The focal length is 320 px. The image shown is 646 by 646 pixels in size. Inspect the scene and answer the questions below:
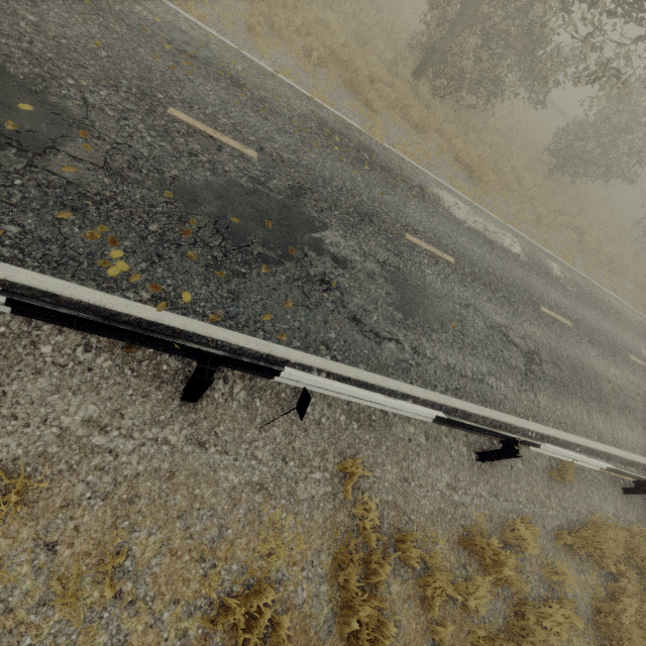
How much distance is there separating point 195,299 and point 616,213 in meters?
29.5

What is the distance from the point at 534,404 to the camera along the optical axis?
7051 mm

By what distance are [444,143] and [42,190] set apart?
1180 cm

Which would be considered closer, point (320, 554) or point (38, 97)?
point (320, 554)

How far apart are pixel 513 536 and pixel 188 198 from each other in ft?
24.5

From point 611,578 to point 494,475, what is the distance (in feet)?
10.5

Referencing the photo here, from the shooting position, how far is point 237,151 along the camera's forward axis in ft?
18.7

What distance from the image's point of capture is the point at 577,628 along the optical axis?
198 inches

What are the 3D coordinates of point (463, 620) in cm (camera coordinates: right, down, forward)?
(187, 396, 430)

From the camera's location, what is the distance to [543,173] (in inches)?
677

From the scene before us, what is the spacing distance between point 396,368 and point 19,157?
5780 millimetres

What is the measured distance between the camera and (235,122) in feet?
19.9

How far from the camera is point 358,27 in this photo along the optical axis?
39.2ft

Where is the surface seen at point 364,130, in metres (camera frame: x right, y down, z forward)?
(1.16, -5.32, 8.94)

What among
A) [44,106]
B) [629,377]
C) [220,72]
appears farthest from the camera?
[629,377]

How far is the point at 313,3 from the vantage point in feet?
37.7

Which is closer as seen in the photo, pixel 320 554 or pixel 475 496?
pixel 320 554

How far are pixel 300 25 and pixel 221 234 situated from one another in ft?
30.5

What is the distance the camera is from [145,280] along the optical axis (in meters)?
3.98

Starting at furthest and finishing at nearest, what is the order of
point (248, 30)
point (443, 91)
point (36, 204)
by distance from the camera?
point (443, 91)
point (248, 30)
point (36, 204)

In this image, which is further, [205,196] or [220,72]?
[220,72]

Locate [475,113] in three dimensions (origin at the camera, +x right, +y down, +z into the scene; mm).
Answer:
(7028, -9625, 14844)

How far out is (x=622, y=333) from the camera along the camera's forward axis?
11844 millimetres
